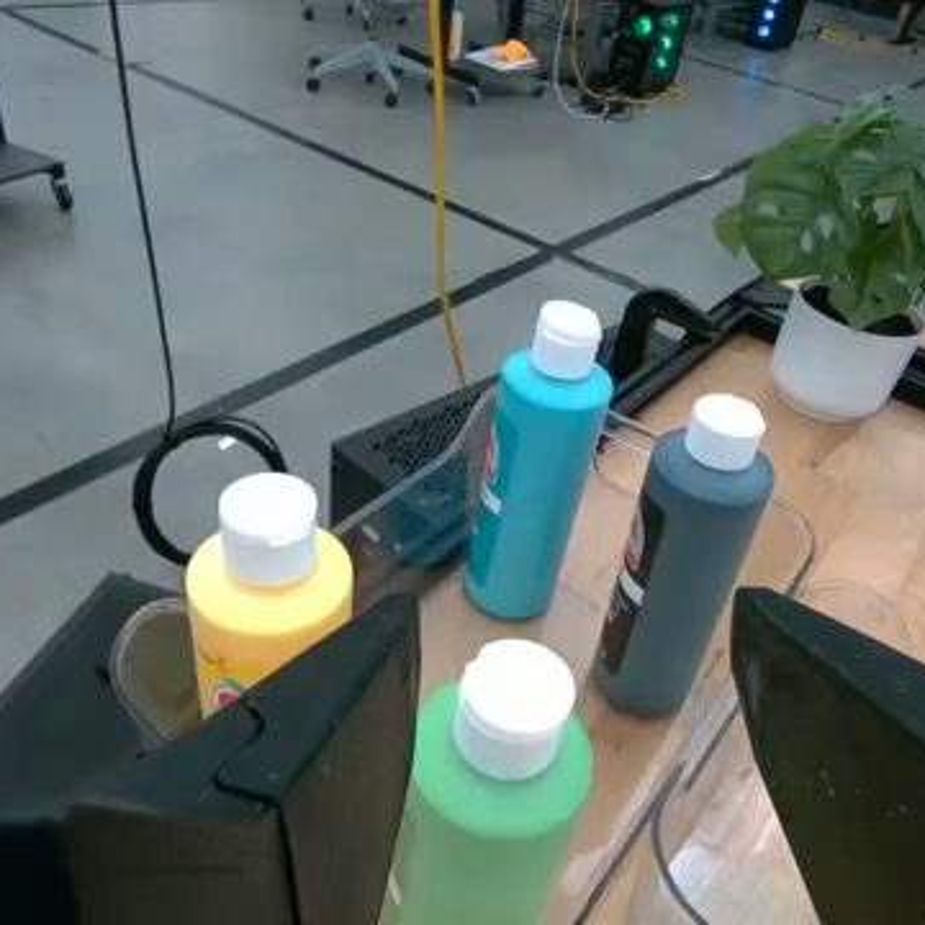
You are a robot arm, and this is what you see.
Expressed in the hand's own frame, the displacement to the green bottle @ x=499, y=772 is 0.9 cm left, 8.3 cm down and 6.9 cm forward.
